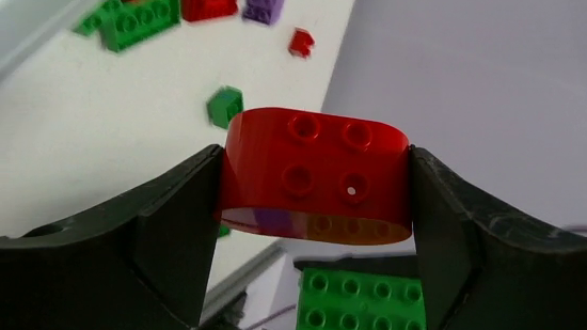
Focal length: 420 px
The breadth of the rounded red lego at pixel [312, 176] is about 2.2 inches.
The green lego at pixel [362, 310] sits 8.0 inches from the camera.
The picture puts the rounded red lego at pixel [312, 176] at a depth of 4.8 inches.
